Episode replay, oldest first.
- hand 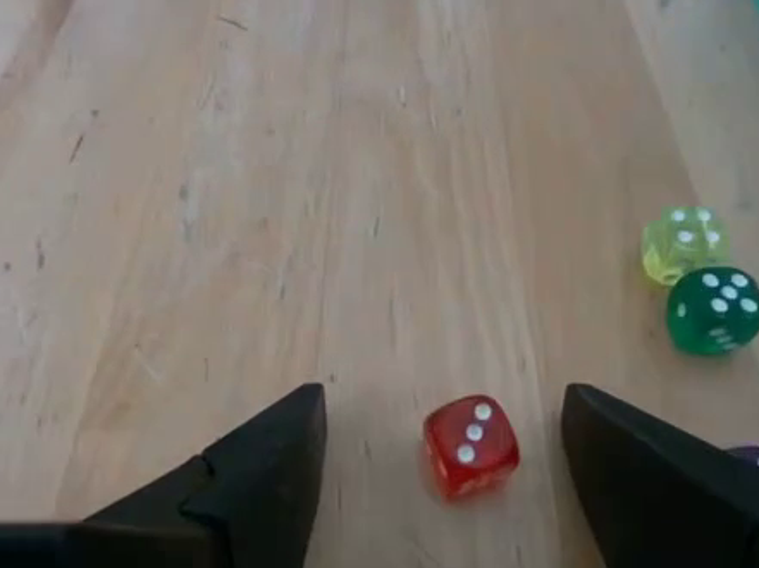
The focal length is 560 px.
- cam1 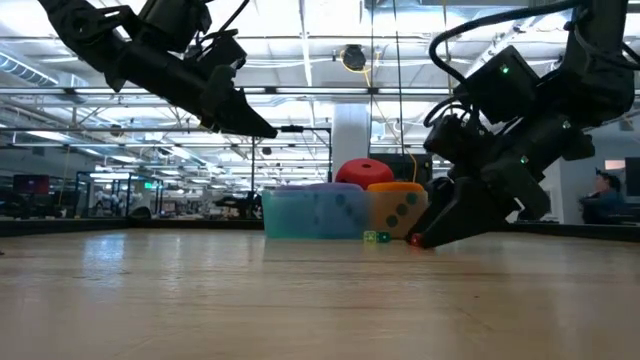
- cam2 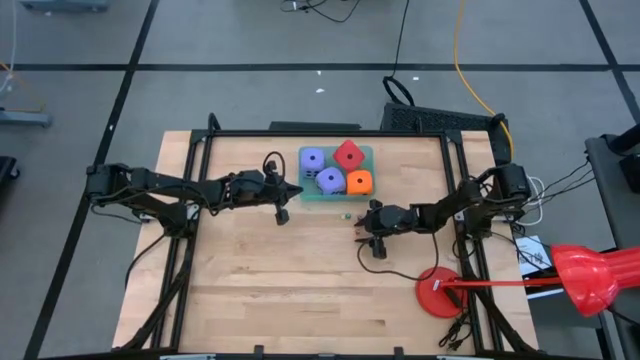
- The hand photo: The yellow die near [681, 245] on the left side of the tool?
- No
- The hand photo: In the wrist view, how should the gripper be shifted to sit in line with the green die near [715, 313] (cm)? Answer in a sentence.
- Go 5.7 centimeters to the right and 1.6 centimeters up.
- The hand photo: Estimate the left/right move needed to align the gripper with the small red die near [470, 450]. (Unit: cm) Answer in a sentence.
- It comes to 0.4 centimeters to the right.
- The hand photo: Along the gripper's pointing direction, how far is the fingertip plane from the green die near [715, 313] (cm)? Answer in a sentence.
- The green die near [715, 313] is 1.1 centimeters ahead.
